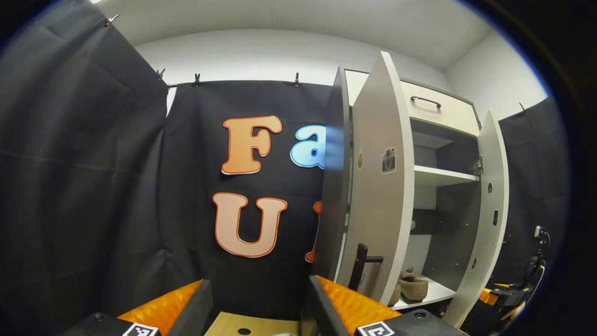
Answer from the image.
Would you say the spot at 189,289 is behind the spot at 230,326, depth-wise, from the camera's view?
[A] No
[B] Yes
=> A
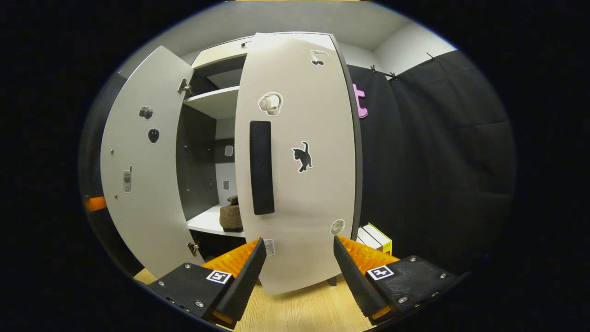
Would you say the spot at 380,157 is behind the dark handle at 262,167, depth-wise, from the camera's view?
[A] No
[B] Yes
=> B
